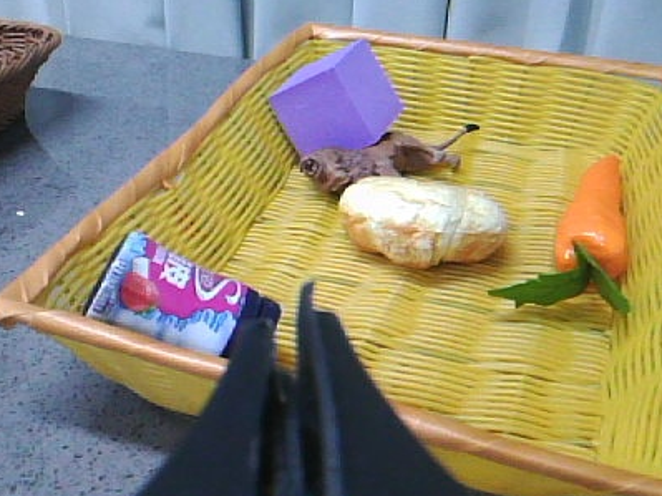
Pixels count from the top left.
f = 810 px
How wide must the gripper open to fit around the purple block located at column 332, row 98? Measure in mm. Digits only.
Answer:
81
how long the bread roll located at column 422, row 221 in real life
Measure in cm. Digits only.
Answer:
9.4
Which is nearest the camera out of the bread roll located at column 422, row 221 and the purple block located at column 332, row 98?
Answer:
bread roll
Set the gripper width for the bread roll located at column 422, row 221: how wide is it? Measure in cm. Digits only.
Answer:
5.0
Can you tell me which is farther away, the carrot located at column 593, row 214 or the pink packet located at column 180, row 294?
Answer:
carrot
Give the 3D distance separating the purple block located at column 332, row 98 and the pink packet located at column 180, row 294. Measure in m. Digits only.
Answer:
0.219
